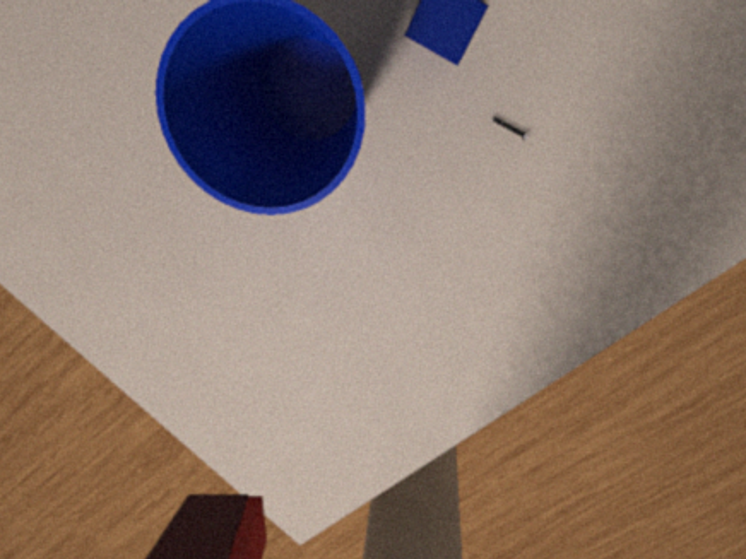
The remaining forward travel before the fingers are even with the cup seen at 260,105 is 0.264m.
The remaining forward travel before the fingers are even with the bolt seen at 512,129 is 0.263m.
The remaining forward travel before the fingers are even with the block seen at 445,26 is 0.238m.
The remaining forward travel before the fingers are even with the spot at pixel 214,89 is 0.214m.
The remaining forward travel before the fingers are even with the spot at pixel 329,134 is 0.268m.
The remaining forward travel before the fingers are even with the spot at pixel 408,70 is 0.269m.
